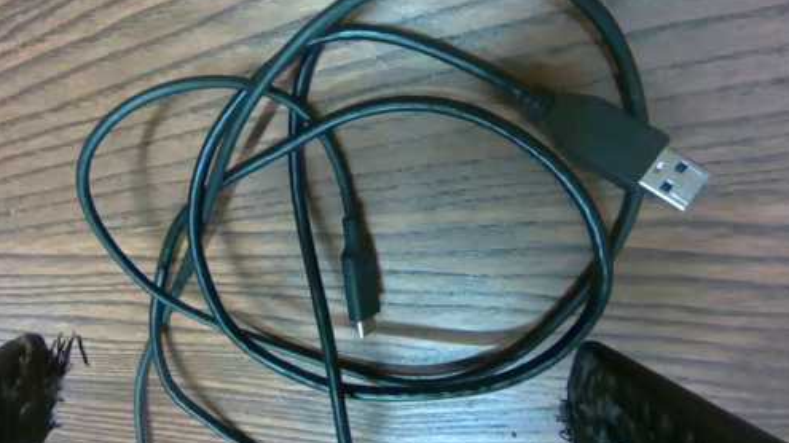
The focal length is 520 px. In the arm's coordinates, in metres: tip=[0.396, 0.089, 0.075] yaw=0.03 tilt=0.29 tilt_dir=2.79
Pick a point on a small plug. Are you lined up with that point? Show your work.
Small plug: at (362, 279)
Where the gripper would land: (390, 206)
Offset right in the picture: about -0.008 m
Offset up in the picture: about -0.025 m
Picture right, in the arm's axes = (cos(yaw), sin(yaw)) = (cos(0.03), sin(0.03)) = (1.000, 0.030)
Picture up, in the arm's axes = (-sin(yaw), cos(yaw)) = (-0.030, 1.000)
Move = offset right * picture right + offset up * picture up = -0.008 * (1.000, 0.030) + (-0.025) * (-0.030, 1.000) = (-0.007, -0.025) m
Target = tip + move = (0.396, 0.089) + (-0.007, -0.025) = (0.389, 0.064) m
Distance to move = sqrt((-0.007)^2 + (-0.025)^2) = 0.026 m
Lined up (within 0.02 m)? 0.026 >= 0.02, so no
